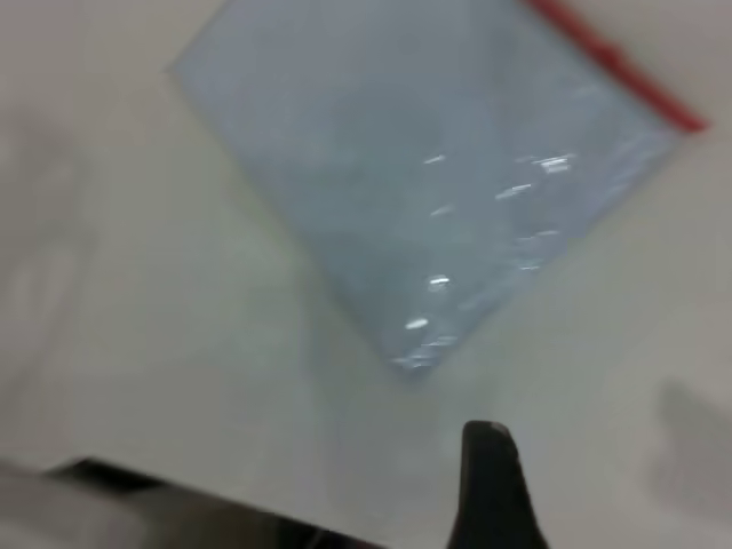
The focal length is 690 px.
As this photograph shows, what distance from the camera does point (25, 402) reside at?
0.589 m

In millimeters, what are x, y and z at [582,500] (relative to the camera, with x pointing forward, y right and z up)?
(392, 124, -123)

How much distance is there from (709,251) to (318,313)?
0.242 m

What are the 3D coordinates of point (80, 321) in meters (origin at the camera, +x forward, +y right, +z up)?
(0.572, -0.228, -0.034)

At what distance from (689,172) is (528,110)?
0.099 metres

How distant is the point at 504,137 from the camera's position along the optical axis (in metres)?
0.434

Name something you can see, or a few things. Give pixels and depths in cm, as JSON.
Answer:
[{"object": "zipper", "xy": [618, 63], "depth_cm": 41.1}]

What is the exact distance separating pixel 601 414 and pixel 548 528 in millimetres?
72

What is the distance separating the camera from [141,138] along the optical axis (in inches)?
22.15

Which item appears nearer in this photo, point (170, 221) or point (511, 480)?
point (511, 480)

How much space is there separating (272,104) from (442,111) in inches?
5.18

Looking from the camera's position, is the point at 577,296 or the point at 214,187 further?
the point at 214,187

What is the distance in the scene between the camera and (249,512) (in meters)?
0.492

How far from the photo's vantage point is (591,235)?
1.331 feet

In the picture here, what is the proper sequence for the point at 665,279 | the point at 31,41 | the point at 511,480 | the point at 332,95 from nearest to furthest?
the point at 511,480 → the point at 665,279 → the point at 332,95 → the point at 31,41

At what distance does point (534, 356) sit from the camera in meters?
0.412

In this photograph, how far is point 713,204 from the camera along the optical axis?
0.381 m

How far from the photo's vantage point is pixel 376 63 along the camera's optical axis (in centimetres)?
47.8
